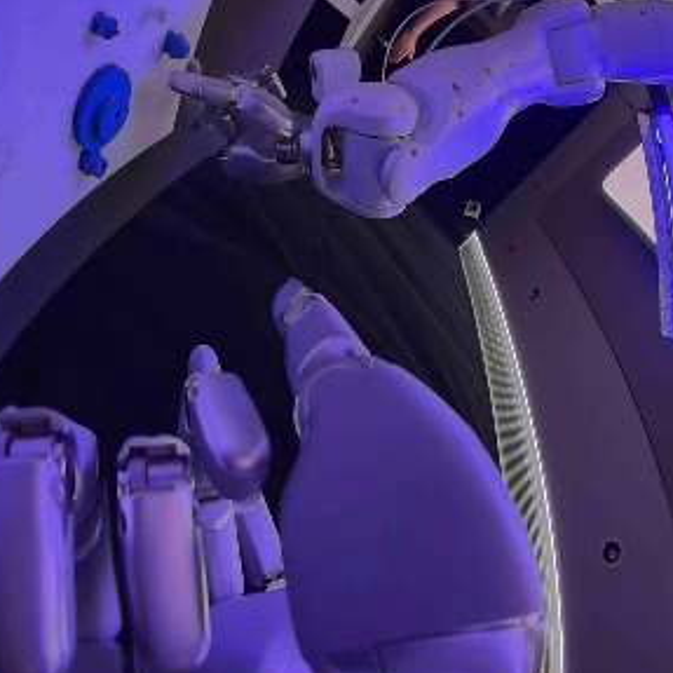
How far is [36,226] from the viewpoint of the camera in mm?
190

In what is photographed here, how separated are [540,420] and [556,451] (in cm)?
19.8

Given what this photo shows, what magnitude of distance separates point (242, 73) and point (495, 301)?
7.688 ft

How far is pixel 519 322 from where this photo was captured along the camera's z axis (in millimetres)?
2044

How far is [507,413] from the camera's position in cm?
172.0

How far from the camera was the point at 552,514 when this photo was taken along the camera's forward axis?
1.184 m

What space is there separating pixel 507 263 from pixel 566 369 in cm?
113.9

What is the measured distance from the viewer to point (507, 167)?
2.775 metres

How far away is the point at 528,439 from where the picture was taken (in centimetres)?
149.2

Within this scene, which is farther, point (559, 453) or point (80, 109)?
point (559, 453)

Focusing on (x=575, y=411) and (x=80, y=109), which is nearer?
(x=80, y=109)

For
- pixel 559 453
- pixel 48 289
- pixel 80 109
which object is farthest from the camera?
pixel 559 453

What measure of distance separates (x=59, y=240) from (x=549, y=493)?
5.822 ft

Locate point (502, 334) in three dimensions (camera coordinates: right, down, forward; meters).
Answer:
(1.172, -0.045, 2.104)

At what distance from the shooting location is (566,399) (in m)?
1.438

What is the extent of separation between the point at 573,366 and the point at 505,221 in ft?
5.442

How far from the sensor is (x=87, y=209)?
10.91 inches

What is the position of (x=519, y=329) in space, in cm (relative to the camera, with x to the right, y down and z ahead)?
(124.8, -7.6, 200.8)

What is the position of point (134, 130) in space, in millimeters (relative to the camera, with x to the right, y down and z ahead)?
(-206, -188, 276)

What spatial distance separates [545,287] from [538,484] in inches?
45.40

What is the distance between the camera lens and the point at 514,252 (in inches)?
96.53

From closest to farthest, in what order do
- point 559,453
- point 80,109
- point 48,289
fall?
point 80,109 → point 48,289 → point 559,453
